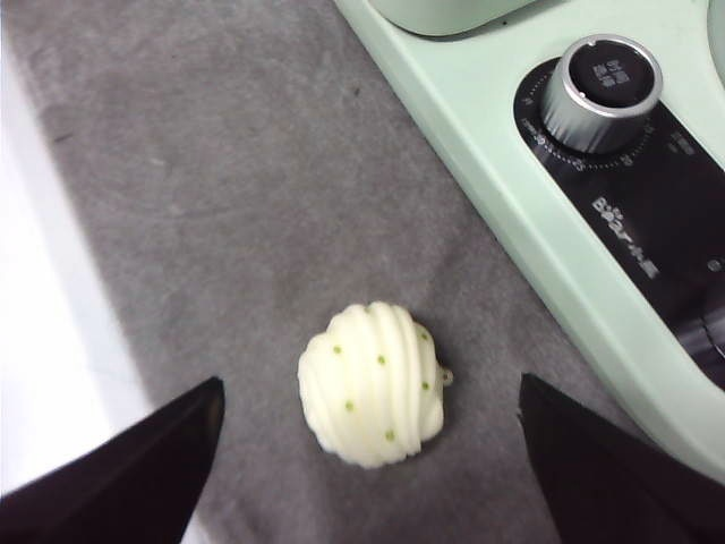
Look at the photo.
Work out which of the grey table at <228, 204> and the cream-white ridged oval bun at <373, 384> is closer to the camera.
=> It's the cream-white ridged oval bun.
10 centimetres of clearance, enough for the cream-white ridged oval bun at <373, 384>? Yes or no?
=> Yes.
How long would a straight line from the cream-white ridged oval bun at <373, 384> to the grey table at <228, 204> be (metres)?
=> The distance is about 0.114 metres.
